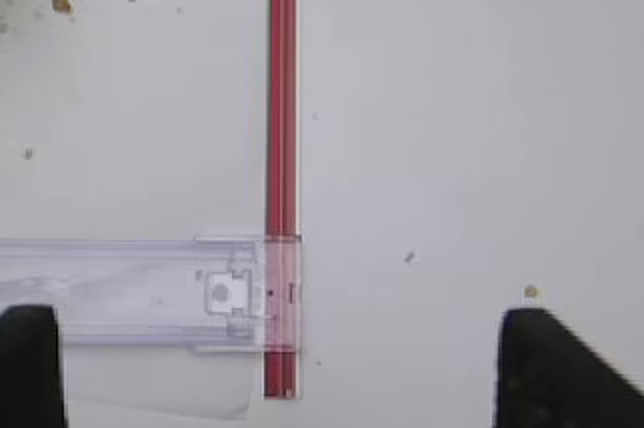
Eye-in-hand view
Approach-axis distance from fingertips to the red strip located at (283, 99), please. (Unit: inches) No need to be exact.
9 inches
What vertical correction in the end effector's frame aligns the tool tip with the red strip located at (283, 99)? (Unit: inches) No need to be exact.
down by 2 inches
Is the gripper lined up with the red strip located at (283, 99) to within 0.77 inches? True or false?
false
